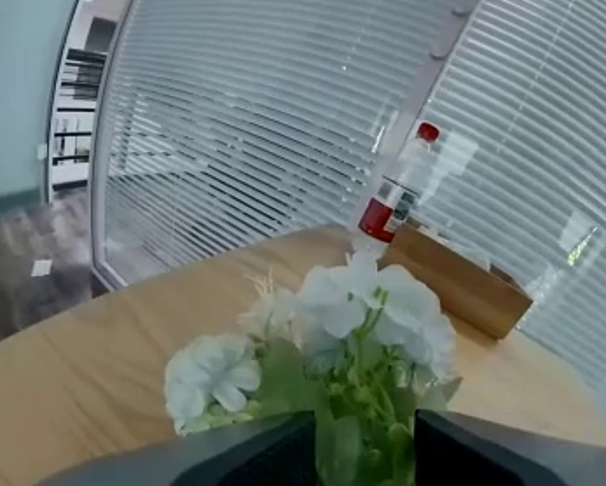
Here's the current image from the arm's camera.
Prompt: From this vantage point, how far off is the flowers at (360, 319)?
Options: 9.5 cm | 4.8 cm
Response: 9.5 cm

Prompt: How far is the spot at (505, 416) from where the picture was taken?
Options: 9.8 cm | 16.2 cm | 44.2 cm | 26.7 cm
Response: 16.2 cm

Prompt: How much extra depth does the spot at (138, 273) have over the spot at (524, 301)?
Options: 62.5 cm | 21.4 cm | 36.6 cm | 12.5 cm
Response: 62.5 cm

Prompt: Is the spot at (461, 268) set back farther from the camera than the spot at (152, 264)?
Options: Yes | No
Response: No

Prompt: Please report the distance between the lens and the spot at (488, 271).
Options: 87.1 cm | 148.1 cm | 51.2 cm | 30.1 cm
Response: 30.1 cm

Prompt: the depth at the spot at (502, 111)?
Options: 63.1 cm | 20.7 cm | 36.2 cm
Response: 36.2 cm

